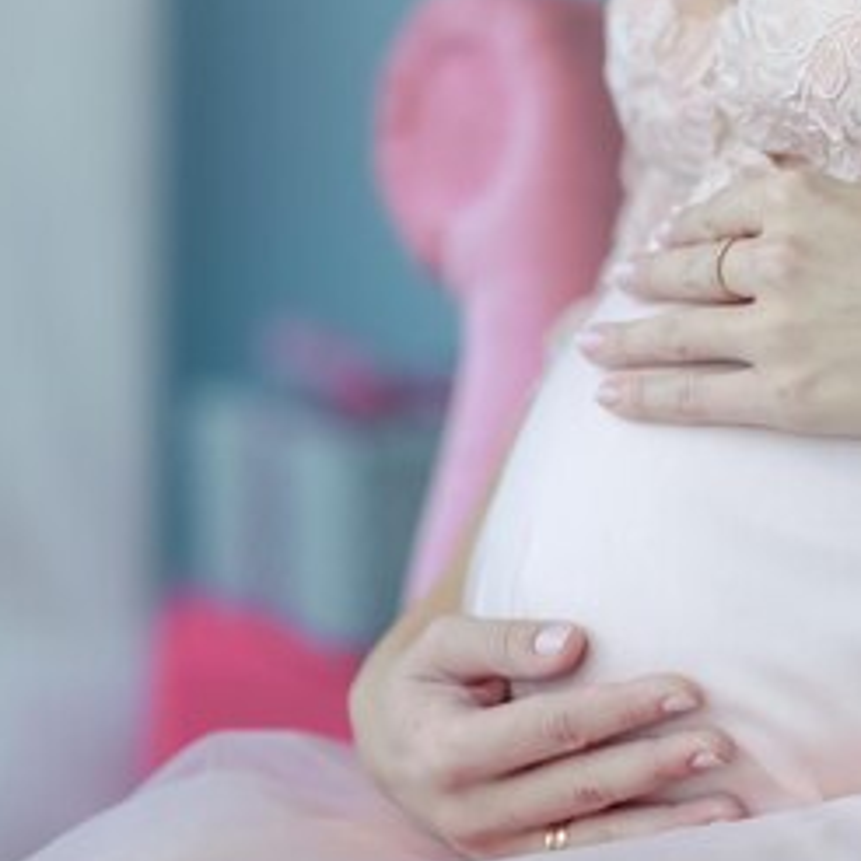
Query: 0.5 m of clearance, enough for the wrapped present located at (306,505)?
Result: Yes
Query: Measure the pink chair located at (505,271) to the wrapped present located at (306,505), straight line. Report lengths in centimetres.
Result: 171.4
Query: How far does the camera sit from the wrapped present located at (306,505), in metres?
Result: 3.822
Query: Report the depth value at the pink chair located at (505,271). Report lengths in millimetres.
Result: 2157
